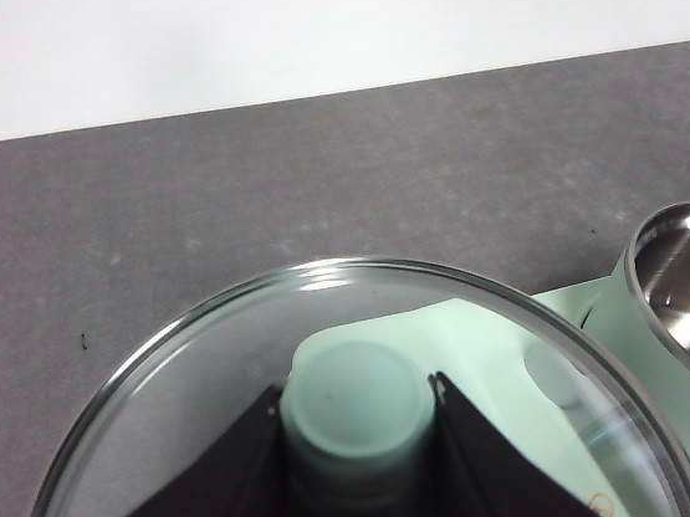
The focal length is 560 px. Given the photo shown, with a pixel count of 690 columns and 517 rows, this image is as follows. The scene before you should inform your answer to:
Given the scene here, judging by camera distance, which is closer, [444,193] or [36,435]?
[36,435]

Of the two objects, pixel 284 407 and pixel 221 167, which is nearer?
pixel 284 407

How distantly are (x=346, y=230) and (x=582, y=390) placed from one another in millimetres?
376

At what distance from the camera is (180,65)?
585 mm

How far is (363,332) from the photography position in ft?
0.599

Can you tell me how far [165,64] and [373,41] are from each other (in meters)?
0.226

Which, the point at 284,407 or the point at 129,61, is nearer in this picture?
the point at 284,407

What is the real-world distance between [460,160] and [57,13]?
404mm

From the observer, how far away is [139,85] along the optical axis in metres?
0.587

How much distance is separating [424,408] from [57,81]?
1.899 feet

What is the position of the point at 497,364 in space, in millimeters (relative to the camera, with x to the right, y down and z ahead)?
(68, 48, 251)

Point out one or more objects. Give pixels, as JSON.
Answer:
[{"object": "lid", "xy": [175, 383]}]

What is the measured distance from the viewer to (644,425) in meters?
0.146

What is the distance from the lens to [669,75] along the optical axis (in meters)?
0.734

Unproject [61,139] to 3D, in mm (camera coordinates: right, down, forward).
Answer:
(-291, -122, 592)

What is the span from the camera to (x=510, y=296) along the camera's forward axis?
17.0cm

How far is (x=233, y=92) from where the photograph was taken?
630 mm

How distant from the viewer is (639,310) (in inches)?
12.06
